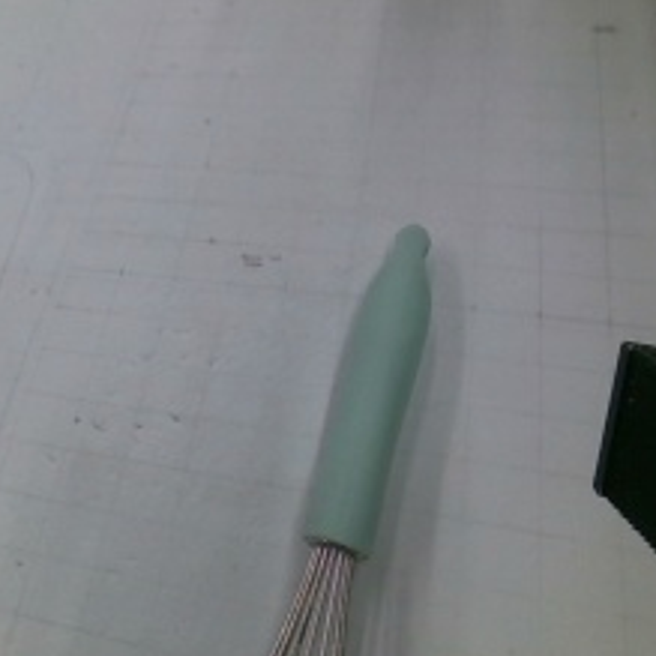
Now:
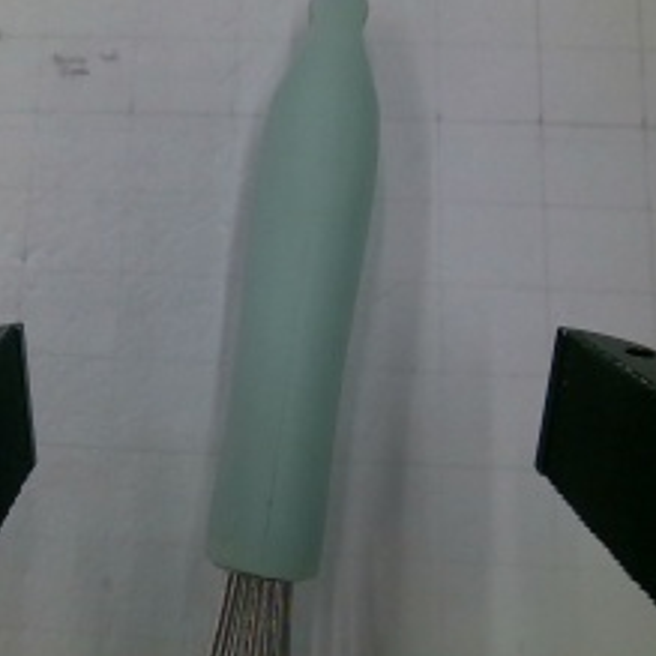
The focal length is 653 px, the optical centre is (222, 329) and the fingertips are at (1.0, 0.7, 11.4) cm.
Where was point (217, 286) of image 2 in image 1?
[325, 392]
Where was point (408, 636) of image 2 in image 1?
[431, 630]
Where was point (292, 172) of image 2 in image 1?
[375, 325]
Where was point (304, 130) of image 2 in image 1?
[384, 303]
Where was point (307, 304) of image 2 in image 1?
[377, 396]
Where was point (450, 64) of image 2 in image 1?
[482, 277]
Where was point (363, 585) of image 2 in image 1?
[404, 589]
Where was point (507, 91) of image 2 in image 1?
[519, 295]
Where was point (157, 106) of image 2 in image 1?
[300, 287]
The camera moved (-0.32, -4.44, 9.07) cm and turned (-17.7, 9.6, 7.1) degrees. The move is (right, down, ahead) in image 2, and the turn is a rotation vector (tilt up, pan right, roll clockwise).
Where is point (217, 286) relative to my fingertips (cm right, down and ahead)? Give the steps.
Match in image 1: (325, 392)
Lens distortion: small
Corrected for the turn = (325, 392) rotated by (17.7, -9.6, -7.1) degrees = (209, 182)
Parallax in y = 182 - 286 = -104 px
Pixels from centre = 182 - 329 = -147 px
Depth = (focal length × move down - pixels from centre × move ahead) / parallax = (653 × (-4.44) - (-147) × 9.07) / (-104) = (-2899.32 - (-1333.29)) / (-104) = -1566.03 / (-104) = 15.1 cm
Right of the camera = (x - centre x) × depth / focal length = (217 - 222) × 15.1 / 653 = -0.1 cm
Down from the camera = (y - centre y) × depth / focal length = (286 - 329) × 15.1 / 653 = -1.0 cm
From the fingertips = (right, down, depth) - fingertips = (-0.1, -1.0, 15.1) - (1.0, 0.7, 11.4) = (-1.1, -1.7, 3.7) cm
Would the fingertips close on that exact spot? no
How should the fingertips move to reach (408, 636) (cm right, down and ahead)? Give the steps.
Match in image 1: (431, 630)
Lens distortion: small
Corrected for the turn = (431, 630) rotated by (17.7, -9.6, -7.1) degrees = (323, 385)
Parallax in y = 385 - 636 = -251 px
Pixels from centre = 385 - 329 = 56 px
Depth = (focal length × move down - pixels from centre × move ahead) / parallax = (653 × (-4.44) - 56 × 9.07) / (-251) = (-2899.32 - 507.92) / (-251) = -3407.24 / (-251) = 13.6 cm
Right of the camera = (x - centre x) × depth / focal length = (408 - 222) × 13.6 / 653 = 3.9 cm
Down from the camera = (y - centre y) × depth / focal length = (636 - 329) × 13.6 / 653 = 6.4 cm
From the fingertips = (right, down, depth) - fingertips = (3.9, 6.4, 13.6) - (1.0, 0.7, 11.4) = (2.9, 5.7, 2.2) cm
Would the fingertips close on that exact spot? no
